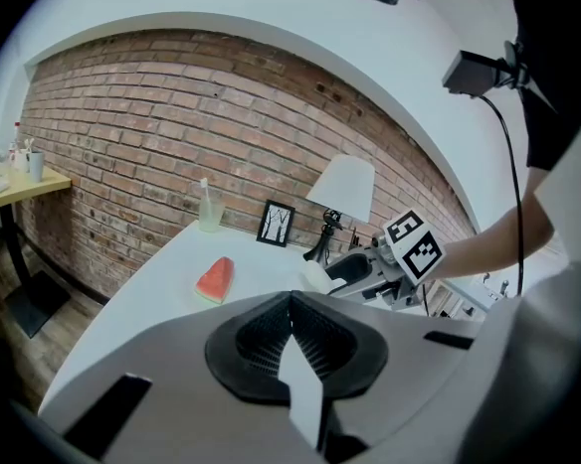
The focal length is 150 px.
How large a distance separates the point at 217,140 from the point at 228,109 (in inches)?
4.51

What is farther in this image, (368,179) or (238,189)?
(238,189)

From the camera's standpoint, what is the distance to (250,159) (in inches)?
18.61

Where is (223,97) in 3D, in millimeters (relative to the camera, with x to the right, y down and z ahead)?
(-230, -451, 374)

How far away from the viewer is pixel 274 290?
30.7 cm

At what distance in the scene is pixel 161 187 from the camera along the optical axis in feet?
1.392

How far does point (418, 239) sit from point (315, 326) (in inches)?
6.59

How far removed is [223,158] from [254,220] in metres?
0.244

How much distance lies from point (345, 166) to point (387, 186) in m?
0.407

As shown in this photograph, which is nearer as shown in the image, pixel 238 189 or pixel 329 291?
pixel 329 291

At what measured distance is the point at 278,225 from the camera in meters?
0.539

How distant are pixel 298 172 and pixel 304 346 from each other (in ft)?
1.738

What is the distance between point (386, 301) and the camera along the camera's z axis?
0.218m

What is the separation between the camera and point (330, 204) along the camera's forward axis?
0.392 m

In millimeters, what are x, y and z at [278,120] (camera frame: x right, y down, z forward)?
(-44, -388, 445)

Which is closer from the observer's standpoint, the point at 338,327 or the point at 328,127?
the point at 338,327

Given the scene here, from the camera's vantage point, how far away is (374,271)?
203 millimetres

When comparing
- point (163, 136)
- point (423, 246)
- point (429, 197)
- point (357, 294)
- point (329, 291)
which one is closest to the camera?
point (423, 246)

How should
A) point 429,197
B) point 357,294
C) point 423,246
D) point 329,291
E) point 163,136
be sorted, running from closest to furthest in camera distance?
1. point 423,246
2. point 357,294
3. point 329,291
4. point 163,136
5. point 429,197

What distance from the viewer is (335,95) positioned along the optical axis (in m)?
0.447

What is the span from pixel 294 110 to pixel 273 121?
9.2cm

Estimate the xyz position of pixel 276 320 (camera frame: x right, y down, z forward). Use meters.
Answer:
(-0.009, 0.057, 0.090)

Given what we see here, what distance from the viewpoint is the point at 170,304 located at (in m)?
0.175
